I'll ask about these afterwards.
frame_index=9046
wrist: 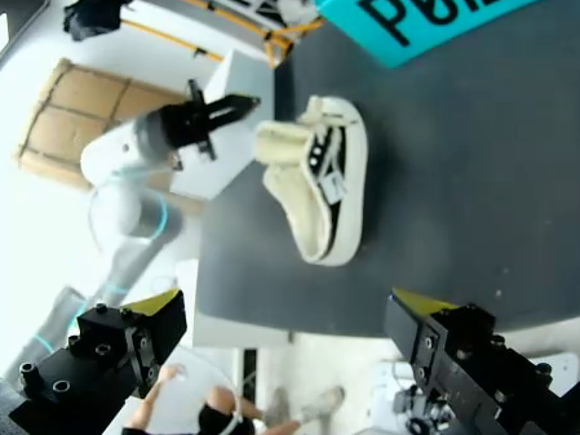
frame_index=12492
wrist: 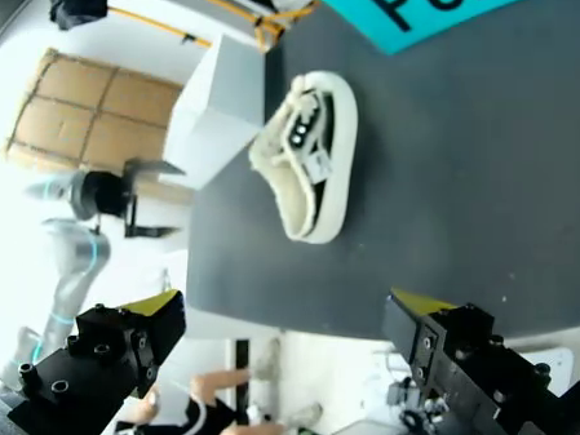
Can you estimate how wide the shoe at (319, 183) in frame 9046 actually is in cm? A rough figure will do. Roughly 14 centimetres
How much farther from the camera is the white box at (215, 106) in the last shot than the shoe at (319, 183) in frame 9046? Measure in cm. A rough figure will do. 18 centimetres
